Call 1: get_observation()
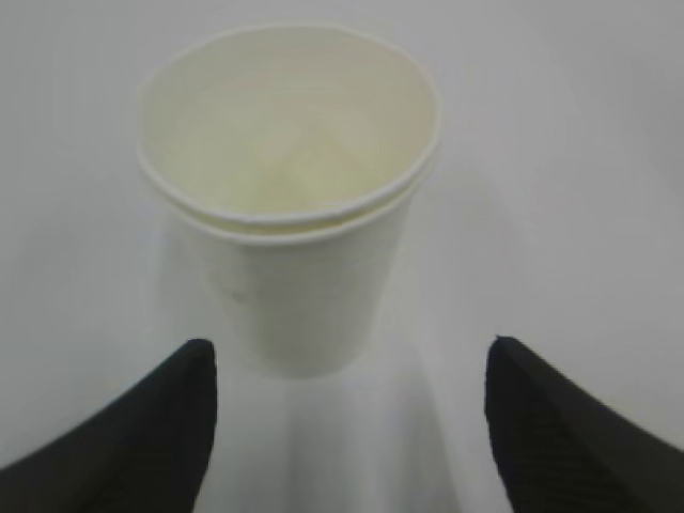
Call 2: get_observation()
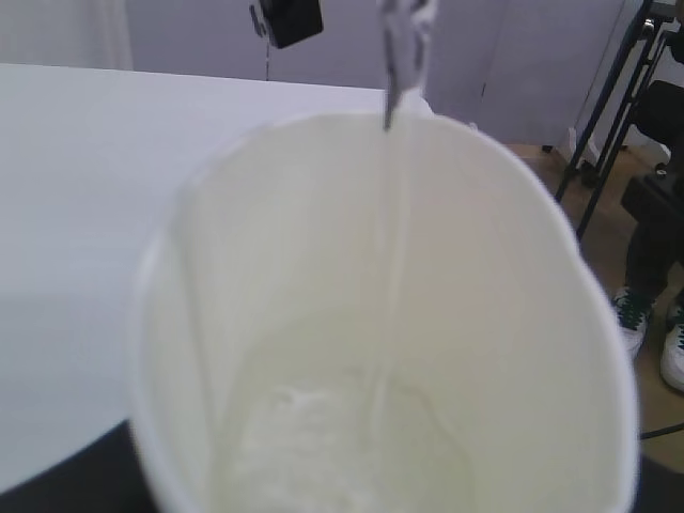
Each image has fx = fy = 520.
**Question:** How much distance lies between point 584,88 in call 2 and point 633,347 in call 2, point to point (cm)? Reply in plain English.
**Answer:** 98.5 centimetres or so.

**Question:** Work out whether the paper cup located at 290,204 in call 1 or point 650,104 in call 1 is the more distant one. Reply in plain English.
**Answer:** Point 650,104 in call 1 is more distant.

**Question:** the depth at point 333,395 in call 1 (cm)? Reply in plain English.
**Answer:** Looks like 16.2 centimetres.

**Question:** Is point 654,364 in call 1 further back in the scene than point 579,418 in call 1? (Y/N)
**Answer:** Y

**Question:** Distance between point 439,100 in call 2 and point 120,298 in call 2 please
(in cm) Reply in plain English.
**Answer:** Looks like 165.6 centimetres.

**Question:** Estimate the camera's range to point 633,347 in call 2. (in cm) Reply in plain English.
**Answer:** It's about 129.8 centimetres away.

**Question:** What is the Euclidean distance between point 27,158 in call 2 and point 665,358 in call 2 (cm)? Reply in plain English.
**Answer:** Roughly 135.7 centimetres.

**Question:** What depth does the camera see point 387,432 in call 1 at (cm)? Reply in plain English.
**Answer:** Around 15.5 centimetres.

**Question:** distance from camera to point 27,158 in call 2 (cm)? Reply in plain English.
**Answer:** Somewhere near 36.0 centimetres.

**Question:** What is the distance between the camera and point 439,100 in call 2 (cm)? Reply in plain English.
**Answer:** The depth is 178.1 centimetres.

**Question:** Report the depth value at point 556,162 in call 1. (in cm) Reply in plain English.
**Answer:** Point 556,162 in call 1 sits about 23.8 centimetres away.

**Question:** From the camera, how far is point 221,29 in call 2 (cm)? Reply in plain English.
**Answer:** About 135.1 centimetres from the camera.

